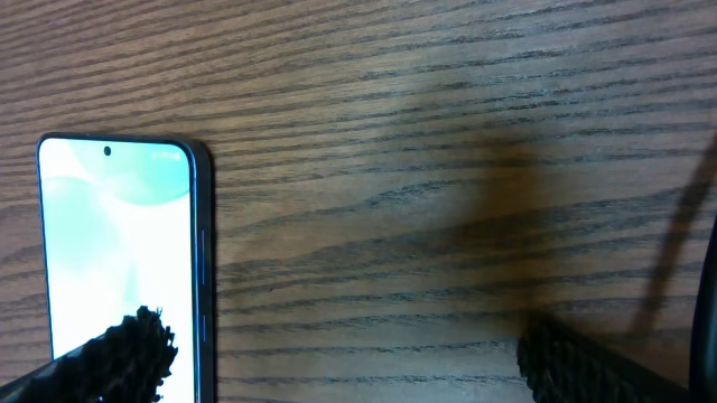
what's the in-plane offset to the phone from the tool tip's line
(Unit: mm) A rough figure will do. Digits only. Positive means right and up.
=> (-79, 24)
